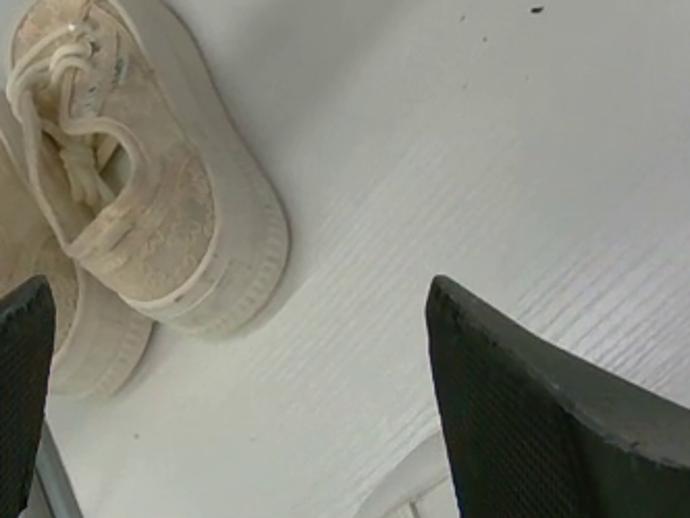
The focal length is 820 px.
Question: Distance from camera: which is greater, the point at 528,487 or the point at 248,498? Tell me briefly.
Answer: The more distant is the point at 248,498.

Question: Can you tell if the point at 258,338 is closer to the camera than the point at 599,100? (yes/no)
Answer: No

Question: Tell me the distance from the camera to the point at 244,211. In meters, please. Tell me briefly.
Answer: Depth: 0.350 m.

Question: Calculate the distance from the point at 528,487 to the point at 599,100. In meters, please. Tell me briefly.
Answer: ~0.235 m

